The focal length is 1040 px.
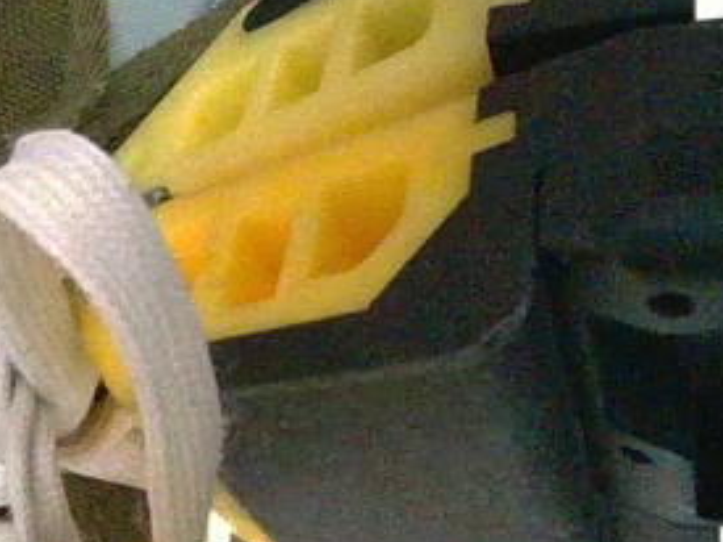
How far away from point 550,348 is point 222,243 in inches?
1.42

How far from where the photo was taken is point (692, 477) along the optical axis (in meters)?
0.093

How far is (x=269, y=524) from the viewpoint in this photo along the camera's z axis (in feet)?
0.363

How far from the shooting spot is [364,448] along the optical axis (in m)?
0.089

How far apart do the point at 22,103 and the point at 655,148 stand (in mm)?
89

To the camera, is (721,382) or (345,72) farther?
(345,72)

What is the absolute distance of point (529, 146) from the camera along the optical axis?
81 mm

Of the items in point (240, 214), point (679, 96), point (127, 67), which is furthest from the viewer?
point (127, 67)

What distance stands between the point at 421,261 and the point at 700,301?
2.0cm

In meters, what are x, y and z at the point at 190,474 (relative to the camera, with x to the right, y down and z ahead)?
(-0.014, 0.016, 0.082)

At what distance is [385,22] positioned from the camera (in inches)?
4.18

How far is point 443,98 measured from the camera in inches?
3.73

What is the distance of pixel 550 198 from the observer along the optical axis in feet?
0.250

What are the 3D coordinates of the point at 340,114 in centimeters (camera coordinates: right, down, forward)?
(-0.2, -1.5, 9.9)

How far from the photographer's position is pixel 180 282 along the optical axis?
0.082m

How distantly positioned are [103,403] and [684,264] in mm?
60

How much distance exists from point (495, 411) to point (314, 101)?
3.9 cm

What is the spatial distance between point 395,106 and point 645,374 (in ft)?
0.106

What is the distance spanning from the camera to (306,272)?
0.089 meters

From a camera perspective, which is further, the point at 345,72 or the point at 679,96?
the point at 345,72

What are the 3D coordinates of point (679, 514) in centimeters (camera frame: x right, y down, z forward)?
(2.8, 2.1, 9.8)

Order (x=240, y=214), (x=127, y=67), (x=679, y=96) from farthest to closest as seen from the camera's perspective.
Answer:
(x=127, y=67) → (x=240, y=214) → (x=679, y=96)
